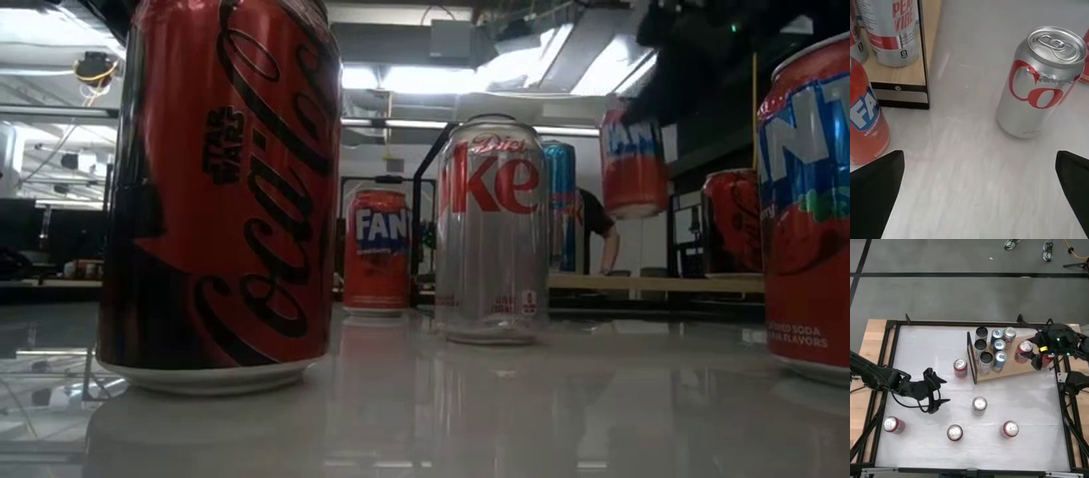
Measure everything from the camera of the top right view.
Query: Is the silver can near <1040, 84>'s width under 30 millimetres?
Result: no
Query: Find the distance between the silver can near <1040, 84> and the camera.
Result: 193 millimetres
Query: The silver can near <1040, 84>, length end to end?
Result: 129 millimetres
